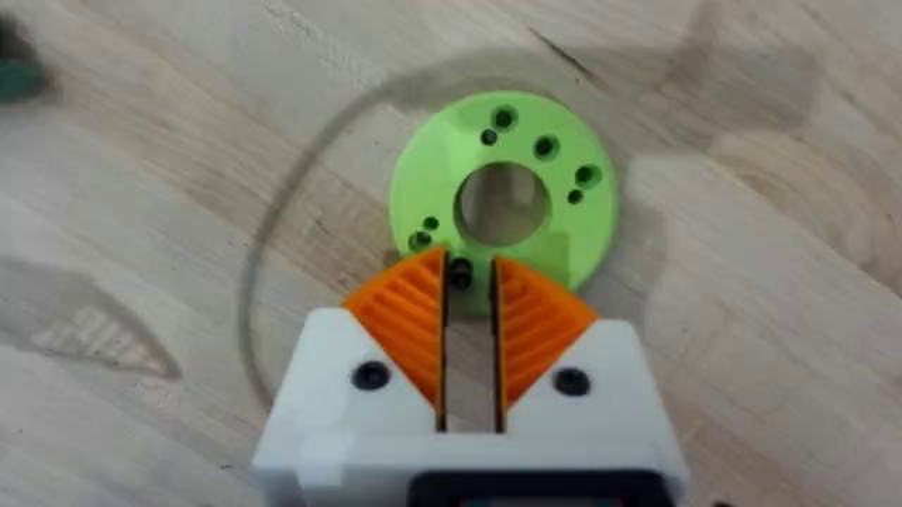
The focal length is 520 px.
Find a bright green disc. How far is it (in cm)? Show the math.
Position in the image: (592, 224)
Edge pixels: (424, 122), (585, 279)
Span in the image = √((585 − 424)² + (279 − 122)²) = 225 px
Actual span ≈ 8.5 cm
Depth = focal length × actual span / span in the image = 520 × 8.5 / 225 = 19.6 cm
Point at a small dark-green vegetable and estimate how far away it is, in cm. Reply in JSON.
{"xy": [11, 78], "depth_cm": 20.1}
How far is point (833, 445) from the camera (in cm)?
23.6
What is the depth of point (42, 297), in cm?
23.9
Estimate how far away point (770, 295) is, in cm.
22.0
